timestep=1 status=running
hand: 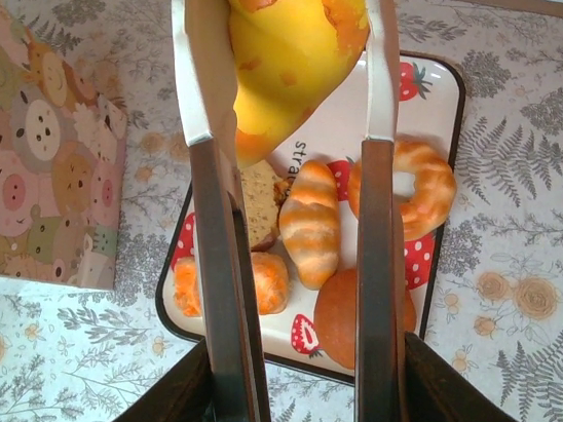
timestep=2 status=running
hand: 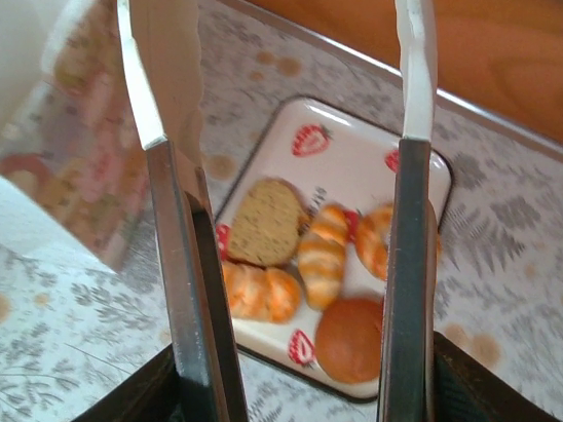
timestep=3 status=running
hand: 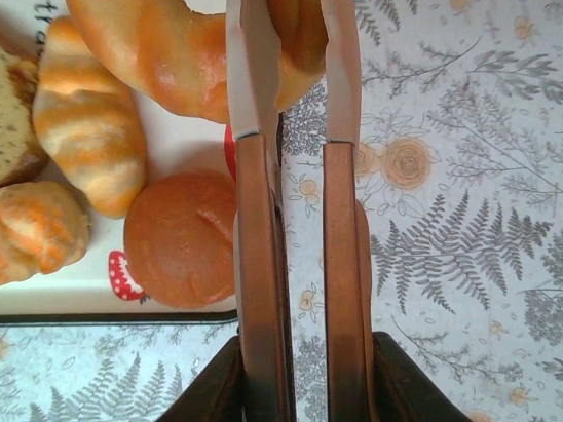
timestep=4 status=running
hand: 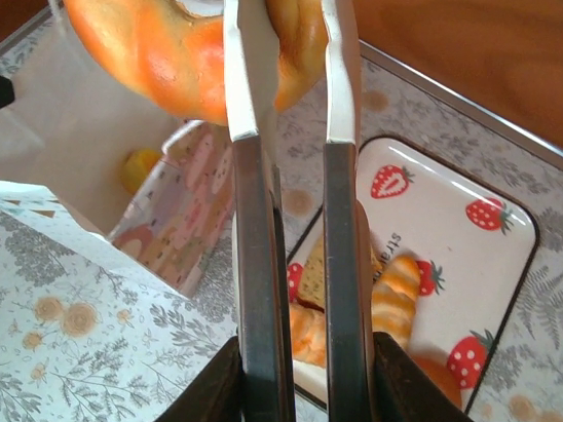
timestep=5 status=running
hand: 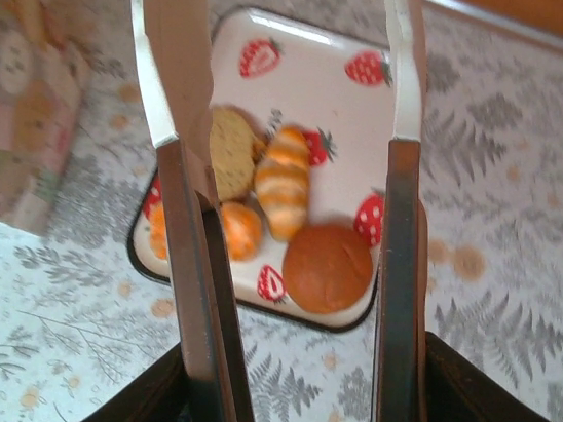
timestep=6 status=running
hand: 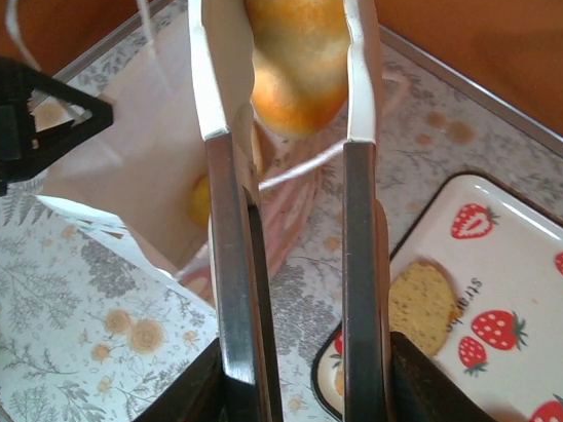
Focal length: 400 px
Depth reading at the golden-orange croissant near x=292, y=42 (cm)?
12.7 centimeters

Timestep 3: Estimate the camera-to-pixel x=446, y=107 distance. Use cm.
30.7 centimeters

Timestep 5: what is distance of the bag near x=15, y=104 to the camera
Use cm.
35.8 centimeters

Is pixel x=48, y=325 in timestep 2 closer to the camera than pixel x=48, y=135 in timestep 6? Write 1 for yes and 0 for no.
0

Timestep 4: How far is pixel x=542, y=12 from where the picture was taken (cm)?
46.6 centimeters

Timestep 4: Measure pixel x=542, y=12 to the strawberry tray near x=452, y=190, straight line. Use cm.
23.6 centimeters

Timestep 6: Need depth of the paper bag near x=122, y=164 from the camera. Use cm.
31.9 centimeters

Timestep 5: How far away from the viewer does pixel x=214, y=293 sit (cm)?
7.9 centimeters

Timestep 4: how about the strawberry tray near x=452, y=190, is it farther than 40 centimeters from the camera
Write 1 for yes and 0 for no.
1

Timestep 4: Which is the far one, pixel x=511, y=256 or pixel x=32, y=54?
pixel x=511, y=256

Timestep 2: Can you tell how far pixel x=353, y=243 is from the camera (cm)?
50.6 centimeters

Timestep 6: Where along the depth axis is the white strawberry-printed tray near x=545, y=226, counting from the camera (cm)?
49.5 centimeters

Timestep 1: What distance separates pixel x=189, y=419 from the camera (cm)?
6.9 centimeters

